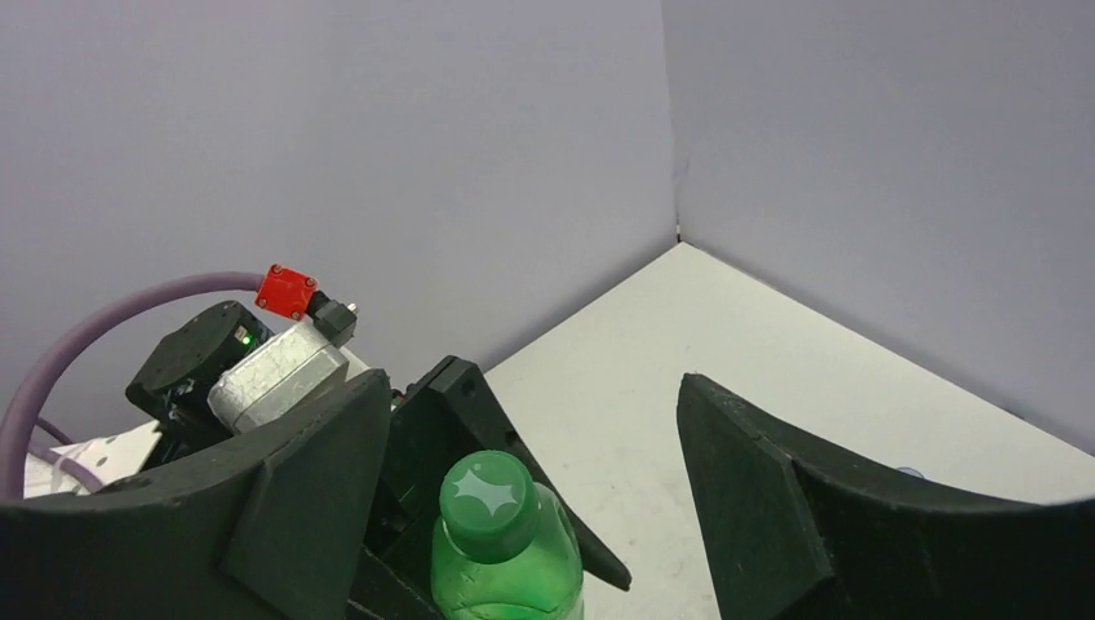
**Question:** Toward the green cap @ (x=488, y=491), how far does the green bottle @ (x=508, y=561) need to go in each camera direction: left/right, up/down, forward/back? (in metres)
**Answer:** left 0.006, then up 0.025, then back 0.006

**Question:** Is the green cap @ (x=488, y=491) narrower than a width of 0.02m?
**Answer:** No

